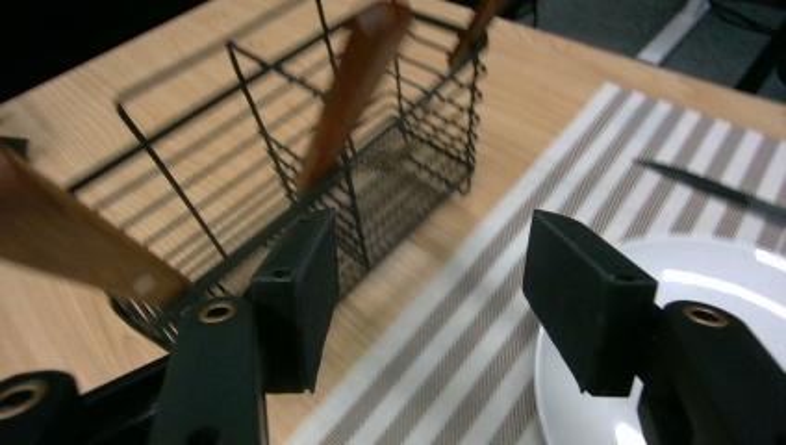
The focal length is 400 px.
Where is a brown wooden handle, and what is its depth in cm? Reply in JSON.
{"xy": [58, 238], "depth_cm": 8.8}
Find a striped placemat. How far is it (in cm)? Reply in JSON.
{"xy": [438, 388], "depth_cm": 22.8}
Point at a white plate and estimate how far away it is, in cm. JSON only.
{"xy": [722, 273], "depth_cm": 24.5}
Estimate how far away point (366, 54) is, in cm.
10.1
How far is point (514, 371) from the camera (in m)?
0.230
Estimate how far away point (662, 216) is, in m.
0.284
